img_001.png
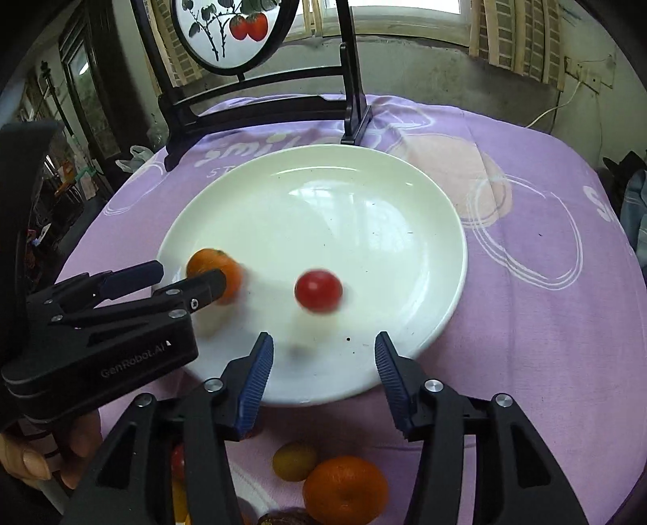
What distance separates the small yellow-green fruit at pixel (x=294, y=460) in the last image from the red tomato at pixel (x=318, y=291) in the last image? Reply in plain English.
The vector from the small yellow-green fruit at pixel (x=294, y=460) in the last image to the red tomato at pixel (x=318, y=291) in the last image has a length of 10.6 cm.
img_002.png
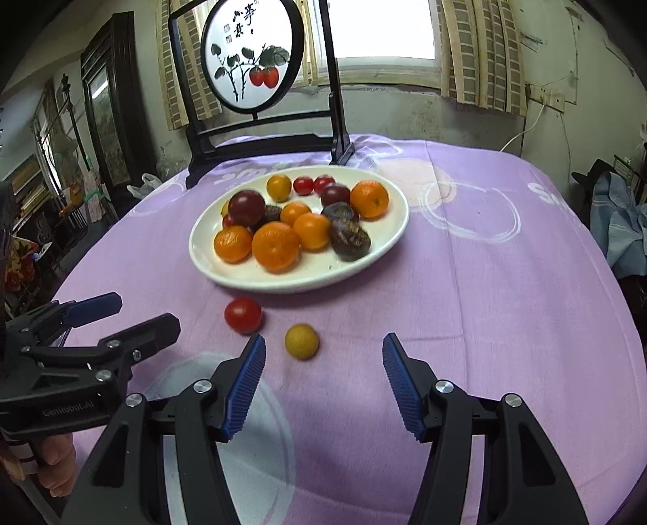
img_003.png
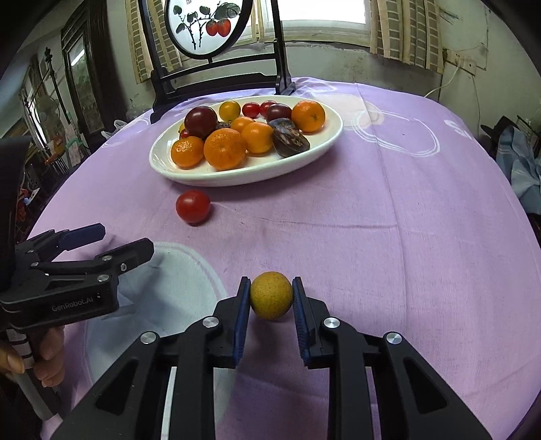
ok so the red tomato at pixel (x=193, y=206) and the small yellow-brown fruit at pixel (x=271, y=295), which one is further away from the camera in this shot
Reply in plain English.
Of the red tomato at pixel (x=193, y=206) and the small yellow-brown fruit at pixel (x=271, y=295), the more distant from the viewpoint is the red tomato.
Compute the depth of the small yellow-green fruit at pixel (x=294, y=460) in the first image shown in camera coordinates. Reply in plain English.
From the lens, the small yellow-green fruit at pixel (x=294, y=460) in the first image shown is about 11.0 cm away.
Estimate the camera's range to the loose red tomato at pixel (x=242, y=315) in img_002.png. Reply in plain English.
The loose red tomato at pixel (x=242, y=315) in img_002.png is at a depth of 18.7 cm.
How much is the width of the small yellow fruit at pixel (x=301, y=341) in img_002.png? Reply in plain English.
The breadth of the small yellow fruit at pixel (x=301, y=341) in img_002.png is about 2.6 cm.
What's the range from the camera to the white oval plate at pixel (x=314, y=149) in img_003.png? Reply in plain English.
Relative to the camera, the white oval plate at pixel (x=314, y=149) in img_003.png sits at a depth of 17.5 cm.
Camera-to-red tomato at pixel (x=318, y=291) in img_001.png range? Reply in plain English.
In camera coordinates, the red tomato at pixel (x=318, y=291) in img_001.png has a depth of 15.8 cm.
